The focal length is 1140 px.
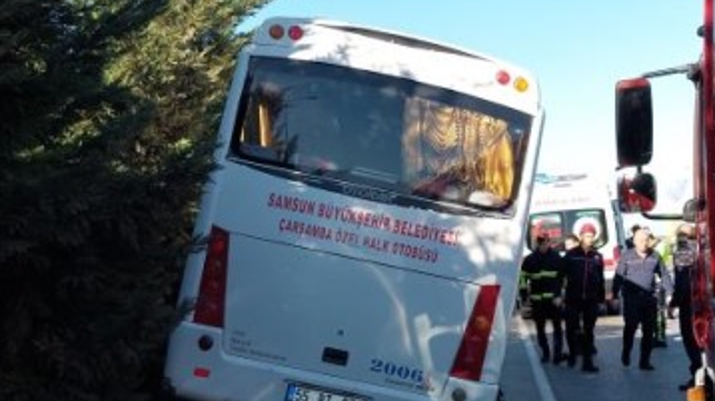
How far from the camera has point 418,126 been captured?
26.5ft

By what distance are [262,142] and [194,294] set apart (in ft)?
3.85

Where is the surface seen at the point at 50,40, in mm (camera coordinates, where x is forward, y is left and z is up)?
(5249, 1383, 716)

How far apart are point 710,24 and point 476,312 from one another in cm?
291

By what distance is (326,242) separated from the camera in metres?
7.77

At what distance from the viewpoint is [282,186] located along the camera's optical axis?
25.8 ft

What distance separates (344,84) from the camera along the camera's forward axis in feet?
26.7

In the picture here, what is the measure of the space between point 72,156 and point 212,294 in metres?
2.98

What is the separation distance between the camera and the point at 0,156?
461cm

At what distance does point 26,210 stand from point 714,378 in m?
3.53

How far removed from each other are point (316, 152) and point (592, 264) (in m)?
8.48

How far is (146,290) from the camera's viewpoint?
5.26 meters

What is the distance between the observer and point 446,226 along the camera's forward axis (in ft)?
25.7

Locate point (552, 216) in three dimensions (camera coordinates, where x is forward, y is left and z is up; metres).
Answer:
(25.80, -4.43, -0.37)

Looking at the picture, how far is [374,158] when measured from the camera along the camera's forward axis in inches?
317

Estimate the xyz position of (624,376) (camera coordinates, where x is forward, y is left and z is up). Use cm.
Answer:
(1445, -343, -226)

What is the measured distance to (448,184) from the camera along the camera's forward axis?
800 centimetres
